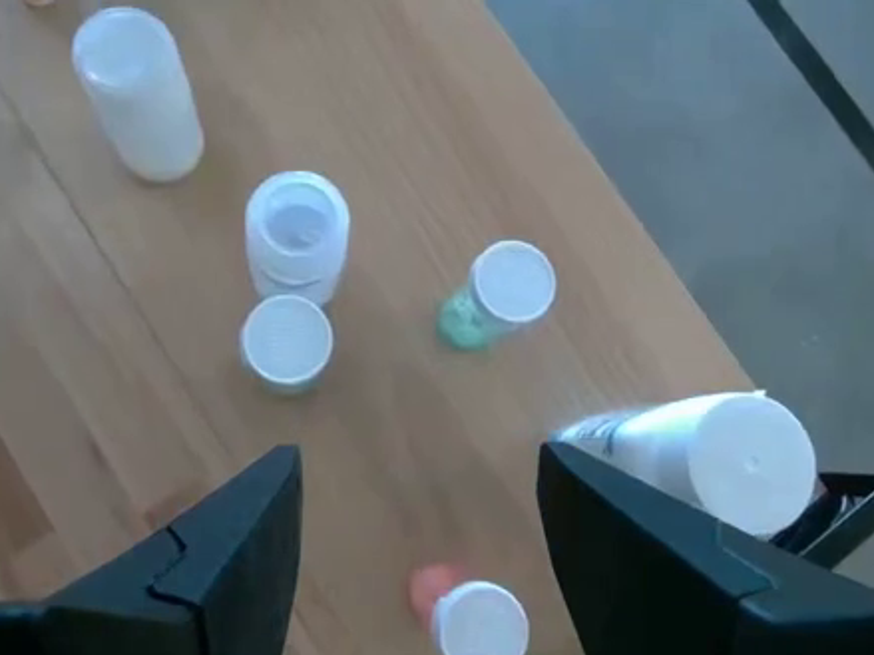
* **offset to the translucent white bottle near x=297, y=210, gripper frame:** left: 3.3 centimetres, up: 2.9 centimetres and forward: 10.5 centimetres
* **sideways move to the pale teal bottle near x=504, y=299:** right: 3.0 centimetres
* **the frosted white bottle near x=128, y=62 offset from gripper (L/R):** left: 8.5 centimetres
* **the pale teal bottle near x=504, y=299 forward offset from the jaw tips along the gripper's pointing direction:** 9.6 centimetres
